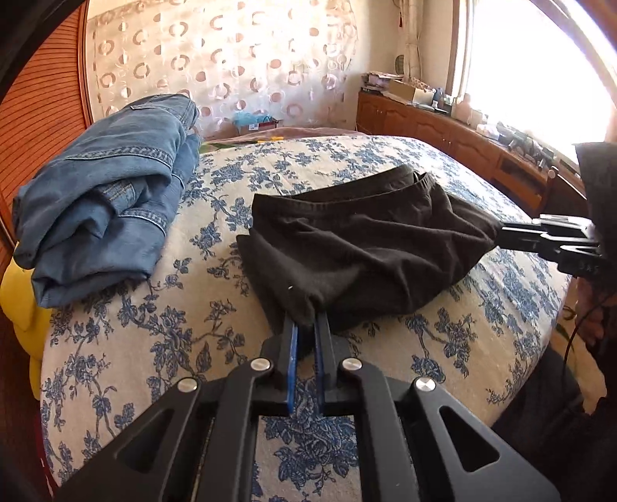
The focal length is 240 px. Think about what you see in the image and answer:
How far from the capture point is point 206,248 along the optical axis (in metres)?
0.20

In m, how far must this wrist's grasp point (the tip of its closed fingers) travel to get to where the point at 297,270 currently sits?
0.03

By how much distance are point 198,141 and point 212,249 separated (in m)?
0.22

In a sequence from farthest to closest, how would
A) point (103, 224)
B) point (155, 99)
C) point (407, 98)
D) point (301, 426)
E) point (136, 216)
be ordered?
1. point (407, 98)
2. point (155, 99)
3. point (136, 216)
4. point (103, 224)
5. point (301, 426)

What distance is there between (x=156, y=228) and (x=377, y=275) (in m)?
0.18

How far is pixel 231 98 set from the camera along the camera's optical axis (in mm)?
1567

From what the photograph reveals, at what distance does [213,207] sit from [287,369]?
0.21 metres

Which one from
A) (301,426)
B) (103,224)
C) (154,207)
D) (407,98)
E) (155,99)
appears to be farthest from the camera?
(407,98)

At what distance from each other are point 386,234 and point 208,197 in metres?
0.21

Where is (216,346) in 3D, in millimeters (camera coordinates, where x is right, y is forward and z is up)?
(-56, 133, -56)

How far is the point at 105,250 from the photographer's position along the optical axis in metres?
0.13

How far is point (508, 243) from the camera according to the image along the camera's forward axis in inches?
6.03

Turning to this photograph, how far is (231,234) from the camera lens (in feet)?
0.68

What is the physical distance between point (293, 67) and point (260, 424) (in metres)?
2.20

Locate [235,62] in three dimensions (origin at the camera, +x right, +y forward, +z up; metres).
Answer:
(-0.567, 1.356, 1.534)

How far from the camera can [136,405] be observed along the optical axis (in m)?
0.10

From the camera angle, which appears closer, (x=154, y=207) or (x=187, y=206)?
(x=154, y=207)

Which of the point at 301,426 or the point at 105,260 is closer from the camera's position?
the point at 301,426

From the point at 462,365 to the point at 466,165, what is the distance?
1.50 m

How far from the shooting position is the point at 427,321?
0.15 meters

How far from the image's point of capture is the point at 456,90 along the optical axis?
1317 millimetres

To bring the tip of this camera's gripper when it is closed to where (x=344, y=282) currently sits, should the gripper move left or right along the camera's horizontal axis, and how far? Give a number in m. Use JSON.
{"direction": "right", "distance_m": 0.019}

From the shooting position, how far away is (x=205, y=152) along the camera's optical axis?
1.05 metres

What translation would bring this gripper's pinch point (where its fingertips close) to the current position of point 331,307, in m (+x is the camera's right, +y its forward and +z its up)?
(0.013, -0.010, 0.008)

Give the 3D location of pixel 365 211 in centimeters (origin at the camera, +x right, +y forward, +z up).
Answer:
(4.1, 16.1, 3.1)

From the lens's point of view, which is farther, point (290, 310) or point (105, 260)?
point (105, 260)

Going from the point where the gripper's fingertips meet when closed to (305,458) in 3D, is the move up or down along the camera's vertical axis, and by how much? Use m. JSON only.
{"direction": "down", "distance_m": 0.069}
